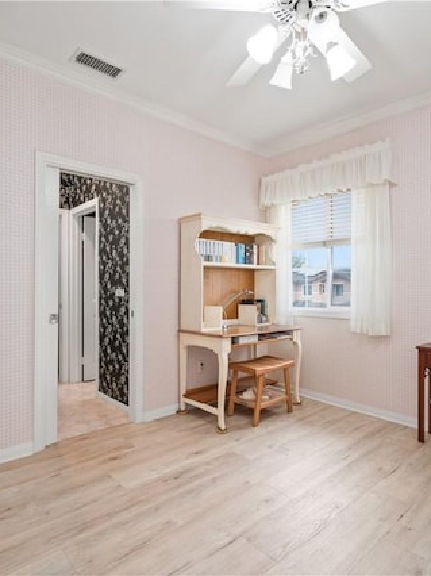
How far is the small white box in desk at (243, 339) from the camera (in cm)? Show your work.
Endpoints: (232, 341), (258, 337)
Actual size ≈ 22.6 cm
Size in pixels = √((258 - 232)² + (341 - 337)²) = 26 px
Focal length ≈ 370 px
Depth = focal length × actual size / size in pixels = 370 × 22.6 / 26 = 321.6 cm
